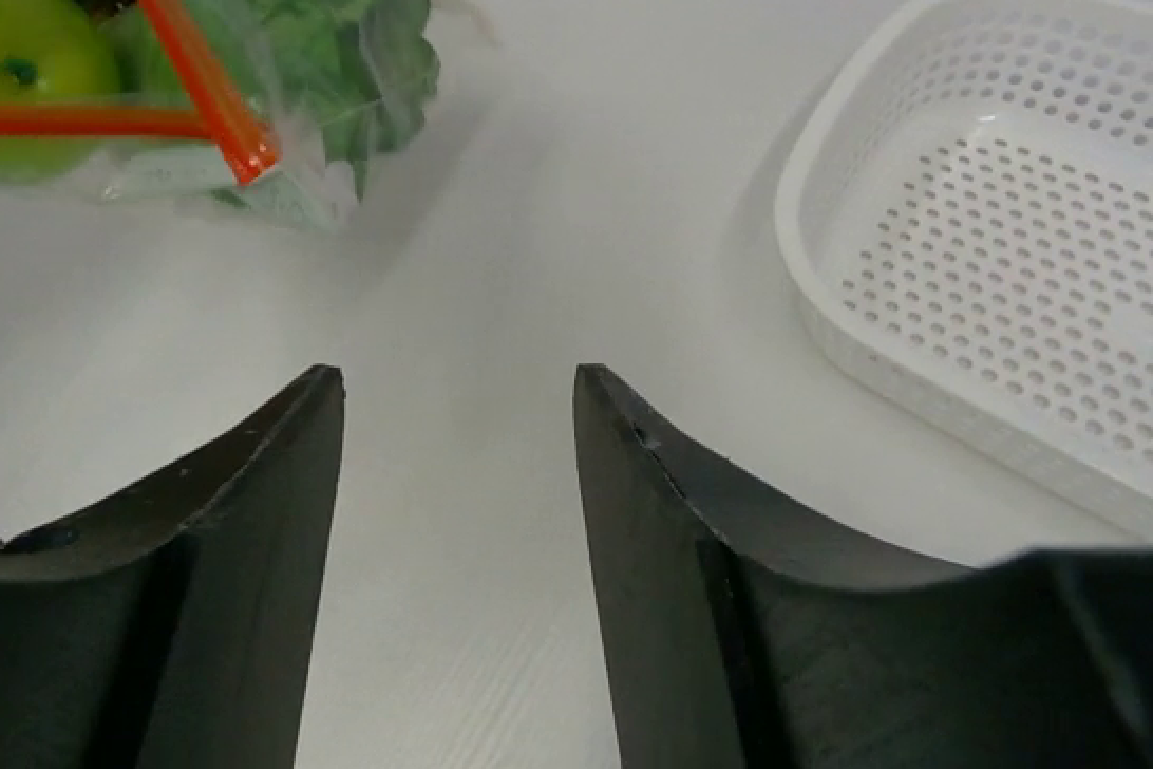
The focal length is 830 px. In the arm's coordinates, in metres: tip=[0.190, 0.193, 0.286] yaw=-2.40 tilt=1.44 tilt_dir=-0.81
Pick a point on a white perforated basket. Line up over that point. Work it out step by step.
White perforated basket: pixel (968, 186)
Spot straight below the gripper: (559, 629)
Error right in the image ≈ 0.237 m
Error up in the image ≈ 0.218 m
Image right, in the arm's axes = (cos(yaw), sin(yaw)) = (cos(-2.40), sin(-2.40)) = (-0.737, -0.675)
Image up, in the arm's axes = (-sin(yaw), cos(yaw)) = (0.675, -0.737)
Move = error right · image right + error up · image up = 0.237 · (-0.737, -0.675) + 0.218 · (0.675, -0.737) = (-0.028, -0.321) m
Target = tip + move = (0.190, 0.193) + (-0.028, -0.321) = (0.162, -0.128) m
Length of the move = √((-0.028)² + (-0.321)²) = 0.322 m
Lined up before moving (within 0.02 m)? 0.322 ≥ 0.02, so no
